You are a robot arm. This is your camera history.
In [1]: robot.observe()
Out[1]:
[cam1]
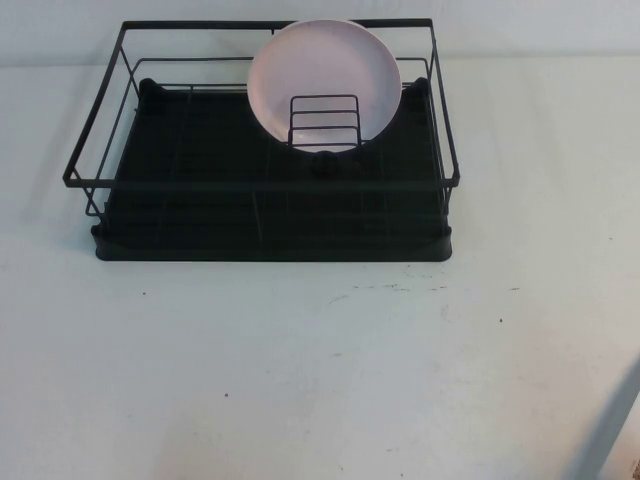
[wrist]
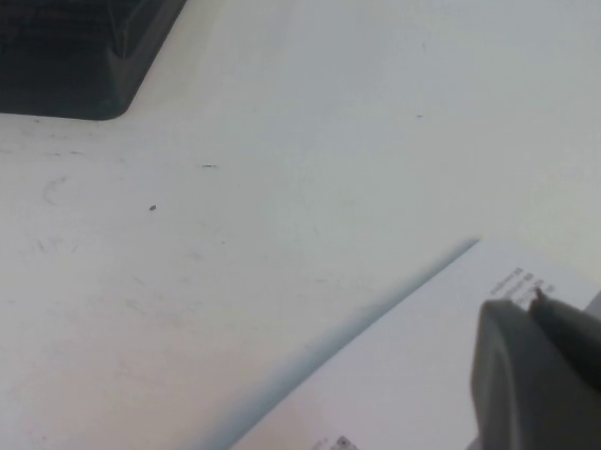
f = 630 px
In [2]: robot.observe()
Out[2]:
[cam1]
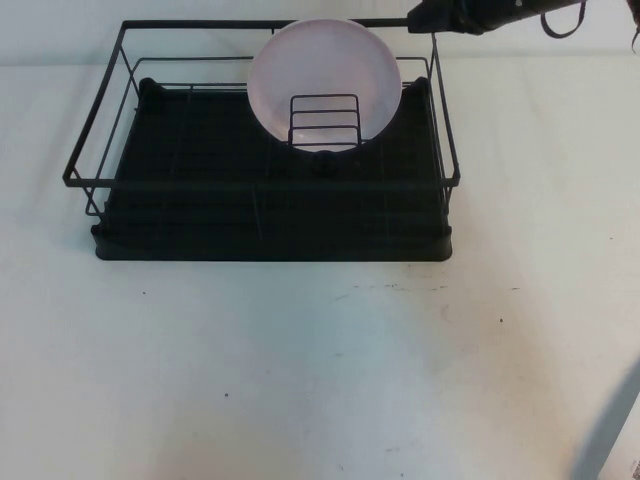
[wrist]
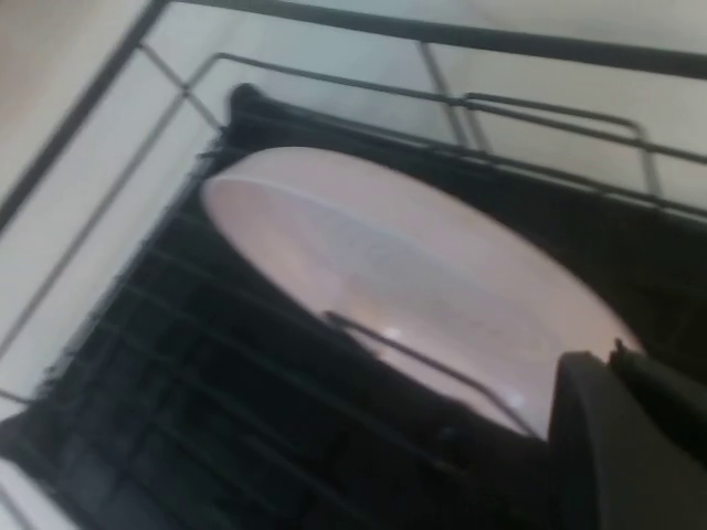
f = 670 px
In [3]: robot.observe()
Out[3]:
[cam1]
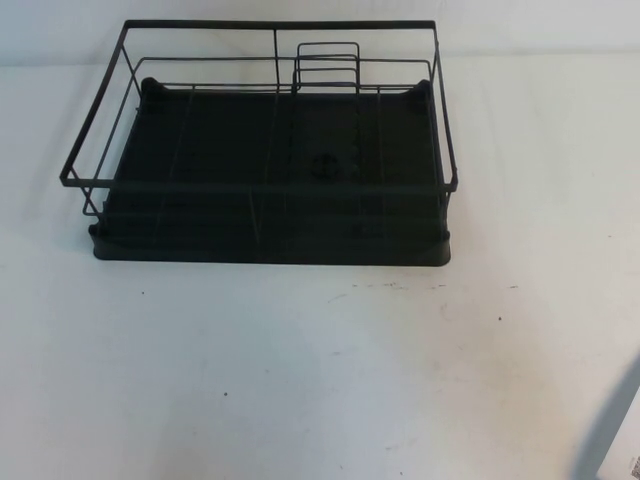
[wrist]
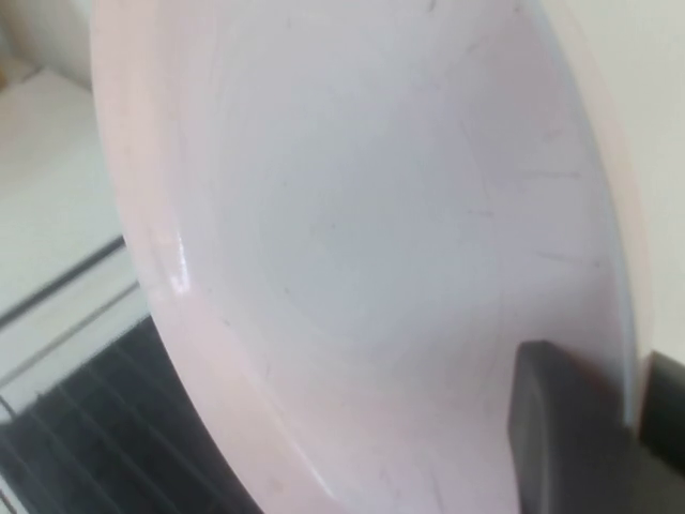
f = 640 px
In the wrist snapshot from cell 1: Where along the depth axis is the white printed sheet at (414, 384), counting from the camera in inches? About 10.0 inches
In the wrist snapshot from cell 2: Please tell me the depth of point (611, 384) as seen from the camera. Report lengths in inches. About 3.9 inches
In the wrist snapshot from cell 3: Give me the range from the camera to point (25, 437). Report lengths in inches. About 22.0 inches
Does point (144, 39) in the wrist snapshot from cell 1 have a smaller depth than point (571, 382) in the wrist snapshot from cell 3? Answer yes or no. No
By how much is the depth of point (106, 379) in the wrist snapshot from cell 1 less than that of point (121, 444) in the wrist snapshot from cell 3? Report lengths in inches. 11.3 inches
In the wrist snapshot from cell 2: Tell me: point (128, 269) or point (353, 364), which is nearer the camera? Point (353, 364)
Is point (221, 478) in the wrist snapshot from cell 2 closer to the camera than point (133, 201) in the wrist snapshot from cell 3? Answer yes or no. No
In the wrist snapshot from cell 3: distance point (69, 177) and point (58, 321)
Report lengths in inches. About 10.5 inches
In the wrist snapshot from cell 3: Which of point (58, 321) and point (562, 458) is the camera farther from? Point (58, 321)
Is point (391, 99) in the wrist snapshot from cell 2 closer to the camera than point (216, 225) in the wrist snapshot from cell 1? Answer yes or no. No
